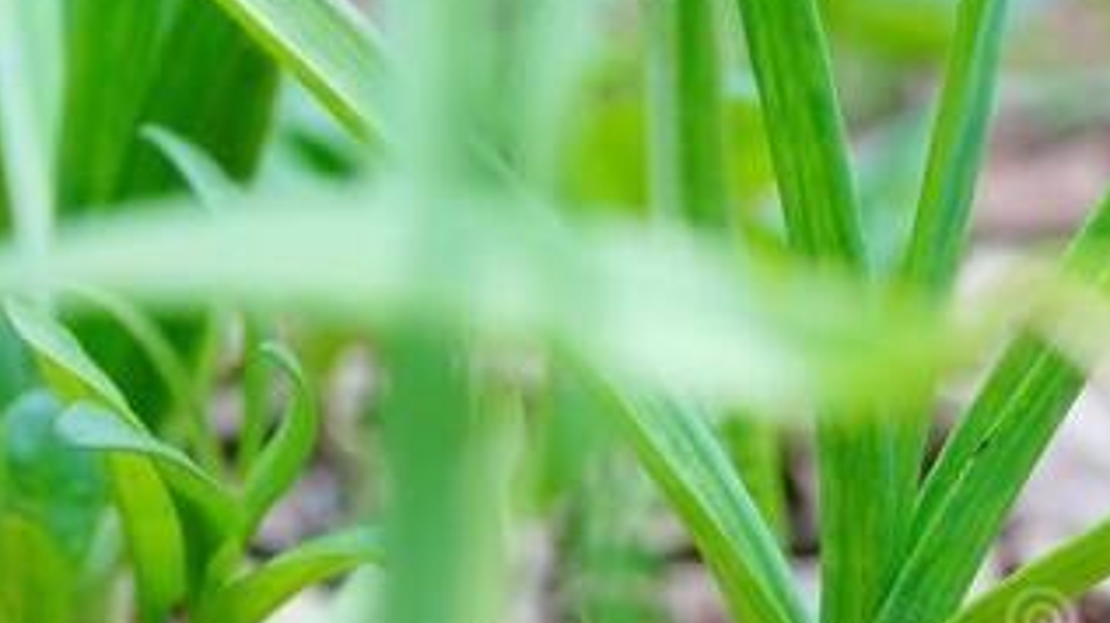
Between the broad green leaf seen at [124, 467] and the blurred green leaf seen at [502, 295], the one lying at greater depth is the broad green leaf.
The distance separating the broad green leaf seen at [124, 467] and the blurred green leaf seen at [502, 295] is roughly 171mm.
